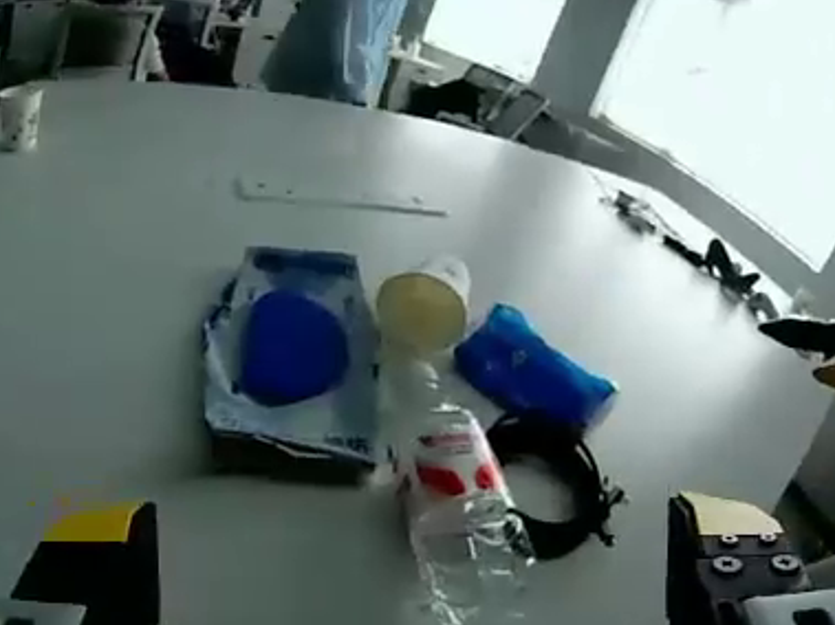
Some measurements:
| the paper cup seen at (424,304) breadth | 74 millimeters |
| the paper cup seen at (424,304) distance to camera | 375 millimeters |
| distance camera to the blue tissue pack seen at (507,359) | 392 millimeters |
